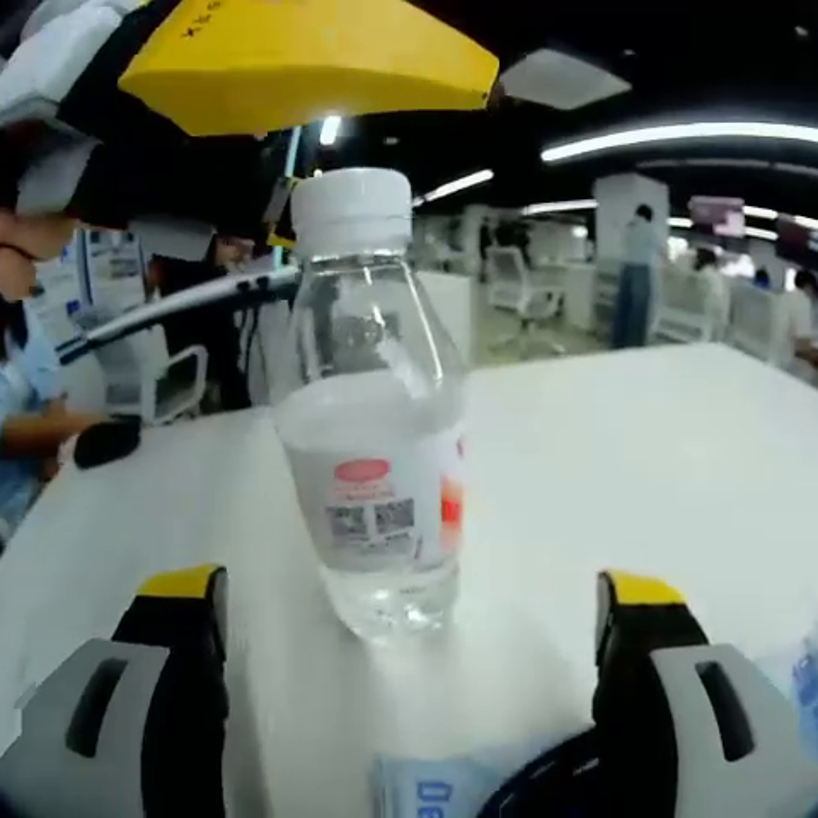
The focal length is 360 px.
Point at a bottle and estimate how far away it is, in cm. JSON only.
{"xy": [368, 375], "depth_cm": 8.4}
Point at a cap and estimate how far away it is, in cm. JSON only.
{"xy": [353, 208], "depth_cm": 7.7}
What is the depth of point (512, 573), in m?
0.17
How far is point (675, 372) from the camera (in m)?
0.43
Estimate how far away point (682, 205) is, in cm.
325.8
